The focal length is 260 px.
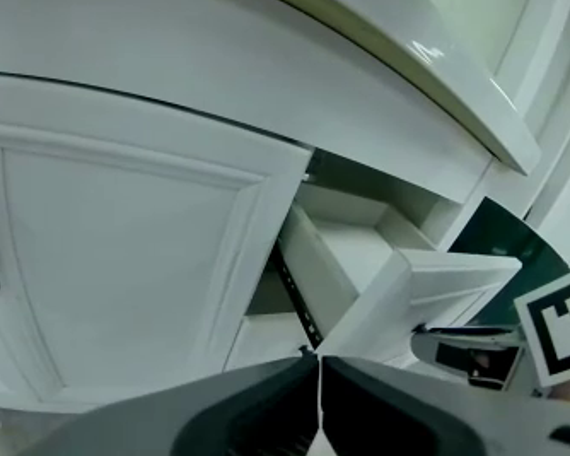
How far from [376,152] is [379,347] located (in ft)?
0.629

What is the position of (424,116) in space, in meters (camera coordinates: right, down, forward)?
(0.144, -0.119, 0.236)

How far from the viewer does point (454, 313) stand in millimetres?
256

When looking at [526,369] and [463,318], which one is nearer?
[526,369]

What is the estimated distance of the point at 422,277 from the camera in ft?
0.520

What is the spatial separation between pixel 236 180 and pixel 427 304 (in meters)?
0.195

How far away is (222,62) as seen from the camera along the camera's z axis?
0.524ft

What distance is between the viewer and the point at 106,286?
22.8 centimetres

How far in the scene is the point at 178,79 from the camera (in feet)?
0.516

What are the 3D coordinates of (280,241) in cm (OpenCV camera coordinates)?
(-0.5, 1.5, 28.6)

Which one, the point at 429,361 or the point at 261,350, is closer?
the point at 429,361

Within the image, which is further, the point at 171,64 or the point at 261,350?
the point at 261,350

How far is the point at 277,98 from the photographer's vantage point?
0.186 metres

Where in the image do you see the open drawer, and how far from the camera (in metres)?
(395, 291), 0.157 metres

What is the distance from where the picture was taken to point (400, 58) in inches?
6.70

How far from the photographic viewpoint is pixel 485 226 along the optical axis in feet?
2.011

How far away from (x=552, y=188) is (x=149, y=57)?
3.263m
